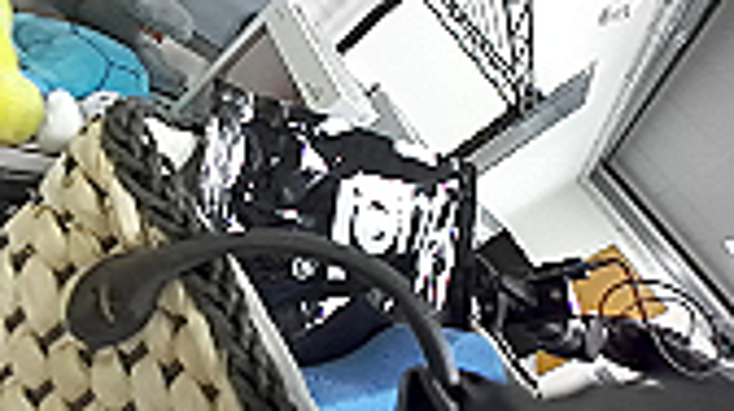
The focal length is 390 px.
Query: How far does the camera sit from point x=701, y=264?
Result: 3.36 m
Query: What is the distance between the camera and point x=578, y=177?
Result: 3.69 m
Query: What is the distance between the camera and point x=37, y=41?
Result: 0.37 m
